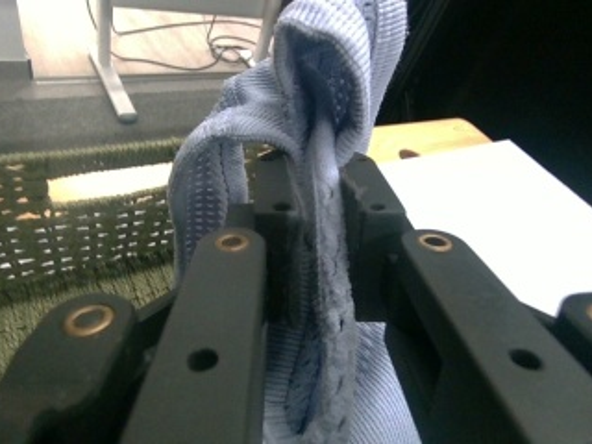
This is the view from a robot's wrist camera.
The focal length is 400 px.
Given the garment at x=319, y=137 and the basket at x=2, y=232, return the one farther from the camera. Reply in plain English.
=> Looking at the garment at x=319, y=137 and the basket at x=2, y=232, the one further back is the basket.
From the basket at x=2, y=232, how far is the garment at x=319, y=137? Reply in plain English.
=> The distance of the basket at x=2, y=232 from the garment at x=319, y=137 is about 0.235 m.
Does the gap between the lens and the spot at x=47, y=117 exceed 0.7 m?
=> Yes.
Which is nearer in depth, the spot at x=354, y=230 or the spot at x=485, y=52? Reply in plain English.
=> Depth-wise, of the spot at x=354, y=230 and the spot at x=485, y=52, the nearer is the spot at x=354, y=230.
